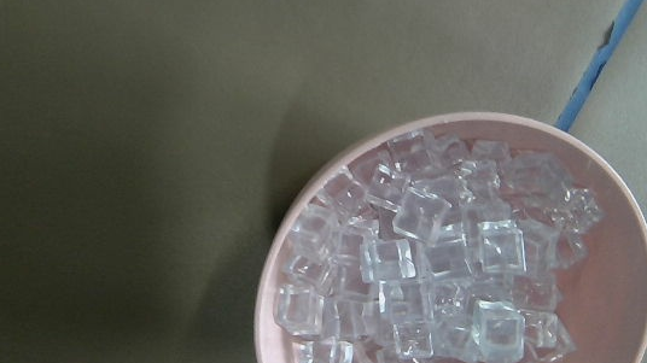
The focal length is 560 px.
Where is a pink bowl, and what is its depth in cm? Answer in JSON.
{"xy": [606, 306], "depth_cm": 30.7}
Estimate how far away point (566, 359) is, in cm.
31.7
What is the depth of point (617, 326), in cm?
29.9
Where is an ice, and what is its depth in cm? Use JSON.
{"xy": [499, 325], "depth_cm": 28.1}
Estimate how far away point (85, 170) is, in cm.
33.6
